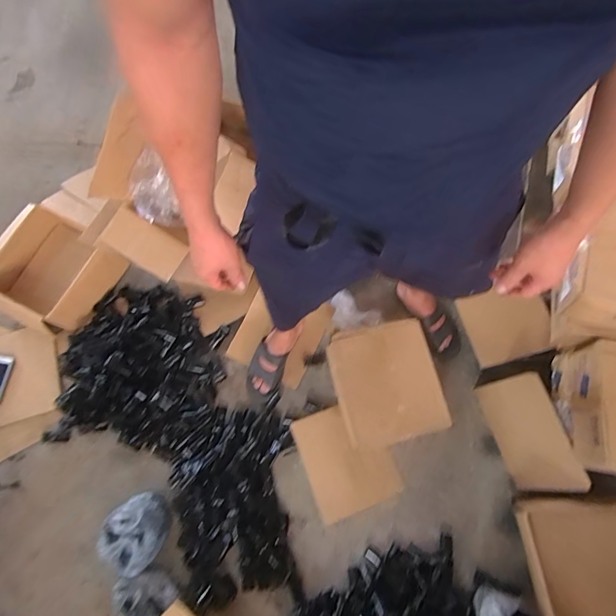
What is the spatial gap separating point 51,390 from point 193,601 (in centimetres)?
78.9

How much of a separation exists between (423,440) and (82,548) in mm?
1108

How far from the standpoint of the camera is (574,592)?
105.2cm

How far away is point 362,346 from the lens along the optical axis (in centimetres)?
119.9

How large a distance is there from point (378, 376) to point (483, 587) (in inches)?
25.33

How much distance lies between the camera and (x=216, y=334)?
134.3 centimetres

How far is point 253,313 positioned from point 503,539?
1007mm

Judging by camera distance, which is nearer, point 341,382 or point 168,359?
point 341,382

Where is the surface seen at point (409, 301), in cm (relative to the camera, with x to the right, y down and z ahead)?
(30.8, -2.1, 123.4)

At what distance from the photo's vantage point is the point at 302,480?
123.5 centimetres

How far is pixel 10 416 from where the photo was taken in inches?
51.95

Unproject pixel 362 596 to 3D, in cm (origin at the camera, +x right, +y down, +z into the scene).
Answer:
(14.9, 79.7, 111.8)

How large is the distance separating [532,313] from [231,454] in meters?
0.984

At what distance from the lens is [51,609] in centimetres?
123.5

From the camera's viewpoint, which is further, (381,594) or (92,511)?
(92,511)

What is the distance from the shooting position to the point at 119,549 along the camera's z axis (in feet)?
3.866

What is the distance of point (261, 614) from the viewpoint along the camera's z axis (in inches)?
45.37

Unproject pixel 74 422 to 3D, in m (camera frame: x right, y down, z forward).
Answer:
(-0.744, 0.364, 1.292)

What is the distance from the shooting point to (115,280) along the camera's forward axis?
139.3 centimetres

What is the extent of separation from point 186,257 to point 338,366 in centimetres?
59.0
